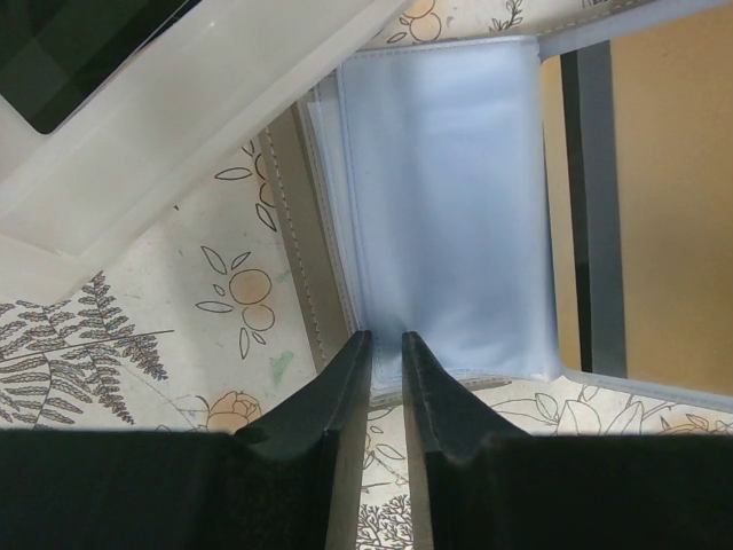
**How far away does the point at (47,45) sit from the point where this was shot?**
13.3 centimeters

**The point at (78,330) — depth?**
15.5 centimeters

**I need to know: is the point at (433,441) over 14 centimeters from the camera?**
No

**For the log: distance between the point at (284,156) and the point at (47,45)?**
6.6 centimeters

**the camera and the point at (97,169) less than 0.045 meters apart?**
No

